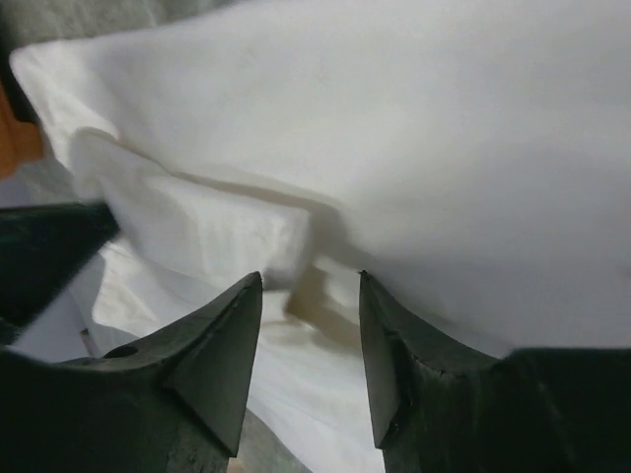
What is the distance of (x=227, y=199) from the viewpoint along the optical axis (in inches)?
6.67

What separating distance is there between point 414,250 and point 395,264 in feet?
0.035

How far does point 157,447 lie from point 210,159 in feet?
0.467

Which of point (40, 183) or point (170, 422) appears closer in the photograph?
point (170, 422)

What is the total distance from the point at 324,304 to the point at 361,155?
0.074 m

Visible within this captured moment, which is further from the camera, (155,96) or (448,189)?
(155,96)

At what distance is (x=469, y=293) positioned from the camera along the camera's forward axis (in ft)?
0.405

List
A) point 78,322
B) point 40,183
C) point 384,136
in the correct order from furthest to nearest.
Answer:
point 78,322 > point 40,183 > point 384,136

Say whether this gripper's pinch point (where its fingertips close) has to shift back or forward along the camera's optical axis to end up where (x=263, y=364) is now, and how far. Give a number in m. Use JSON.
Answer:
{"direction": "forward", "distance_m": 0.064}

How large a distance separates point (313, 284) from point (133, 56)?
0.491ft

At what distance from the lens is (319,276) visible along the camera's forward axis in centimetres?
16.7

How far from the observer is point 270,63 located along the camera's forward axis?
0.466 ft

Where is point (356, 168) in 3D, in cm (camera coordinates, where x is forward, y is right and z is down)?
(13.2, 1.1, -2.2)

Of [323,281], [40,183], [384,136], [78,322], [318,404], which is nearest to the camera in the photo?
[384,136]

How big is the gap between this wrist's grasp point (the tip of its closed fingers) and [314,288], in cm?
2.6

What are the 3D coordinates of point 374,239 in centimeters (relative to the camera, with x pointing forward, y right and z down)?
(13.9, 1.8, 0.2)

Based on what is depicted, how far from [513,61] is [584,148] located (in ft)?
0.086

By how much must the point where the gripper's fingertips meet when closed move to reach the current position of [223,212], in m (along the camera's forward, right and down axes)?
(0.019, -0.038, -0.028)

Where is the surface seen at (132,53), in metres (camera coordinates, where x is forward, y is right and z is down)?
(0.198, -0.098, -0.093)

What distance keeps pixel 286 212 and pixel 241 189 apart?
0.120ft

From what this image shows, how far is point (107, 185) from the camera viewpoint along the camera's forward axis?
212 millimetres

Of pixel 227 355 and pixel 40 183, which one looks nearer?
pixel 227 355

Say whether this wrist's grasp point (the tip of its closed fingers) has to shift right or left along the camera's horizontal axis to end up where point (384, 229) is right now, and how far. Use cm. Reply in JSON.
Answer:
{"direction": "right", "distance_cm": 2.6}

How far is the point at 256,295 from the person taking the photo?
0.138 m

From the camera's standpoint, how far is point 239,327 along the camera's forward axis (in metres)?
0.111

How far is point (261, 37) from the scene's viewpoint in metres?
0.140

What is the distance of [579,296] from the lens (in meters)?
0.101
